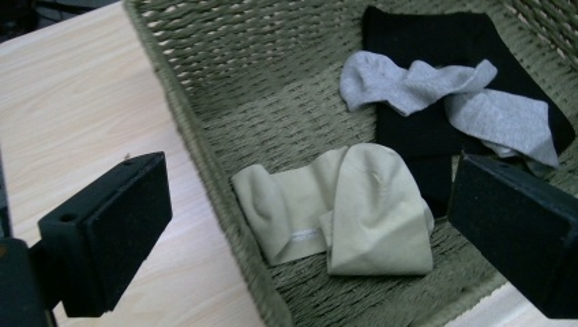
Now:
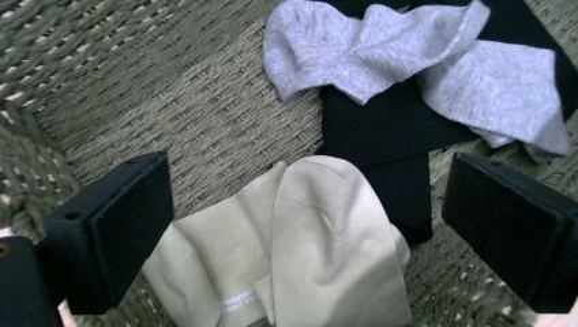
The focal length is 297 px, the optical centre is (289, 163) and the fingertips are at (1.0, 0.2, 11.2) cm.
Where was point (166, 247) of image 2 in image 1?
[261, 182]
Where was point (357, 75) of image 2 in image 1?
[404, 97]
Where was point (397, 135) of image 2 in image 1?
[429, 139]
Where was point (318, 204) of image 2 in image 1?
[371, 168]
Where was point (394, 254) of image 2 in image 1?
[422, 216]
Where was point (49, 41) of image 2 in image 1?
[219, 52]
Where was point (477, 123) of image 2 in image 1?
[488, 137]
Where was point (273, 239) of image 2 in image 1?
[337, 188]
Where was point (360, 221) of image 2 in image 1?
[400, 186]
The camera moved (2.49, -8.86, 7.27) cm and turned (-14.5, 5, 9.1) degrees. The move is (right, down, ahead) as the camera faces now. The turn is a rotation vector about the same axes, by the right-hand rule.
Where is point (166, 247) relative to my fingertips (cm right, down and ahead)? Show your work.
Same point in image 1: (261, 182)
Lens distortion: small
Corrected for the turn = (261, 182) rotated by (14.5, -5, -9.1) degrees = (231, 113)
Disparity in y = 113 - 247 = -134 px
Pixels from centre = 113 - 163 = -50 px
Depth = (focal length * move down - pixels from centre * move ahead) / disparity = (297 * (-8.86) - (-50) * 7.27) / (-134) = (-2631.42 - (-363.5)) / (-134) = -2267.92 / (-134) = 16.9 cm
Right of the camera = (x - centre x) * depth / focal length = (166 - 289) * 16.9 / 297 = -7.0 cm
Down from the camera = (y - centre y) * depth / focal length = (247 - 163) * 16.9 / 297 = 4.8 cm
Offset = (right, down, depth) - fingertips = (-7.0, 4.8, 16.9) - (1.0, 0.2, 11.2) = (-8.0, 4.6, 5.7) cm
Is that point where the fingertips would close? no
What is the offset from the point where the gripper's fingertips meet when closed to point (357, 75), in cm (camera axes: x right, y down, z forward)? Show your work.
Same point in image 1: (404, 97)
Lens distortion: small
Corrected for the turn = (404, 97) rotated by (14.5, -5, -9.1) degrees = (366, -2)
Disparity in y = -2 - 75 = -77 px
Pixels from centre = -2 - 163 = -165 px
Depth = (focal length * move down - pixels from centre * move ahead) / disparity = (297 * (-8.86) - (-165) * 7.27) / (-77) = (-2631.42 - (-1199.55)) / (-77) = -1431.87 / (-77) = 18.6 cm
Right of the camera = (x - centre x) * depth / focal length = (357 - 289) * 18.6 / 297 = 4.3 cm
Down from the camera = (y - centre y) * depth / focal length = (75 - 163) * 18.6 / 297 = -5.5 cm
Offset = (right, down, depth) - fingertips = (4.3, -5.5, 18.6) - (1.0, 0.2, 11.2) = (3.3, -5.7, 7.4) cm
Is that point where the fingertips would close? no
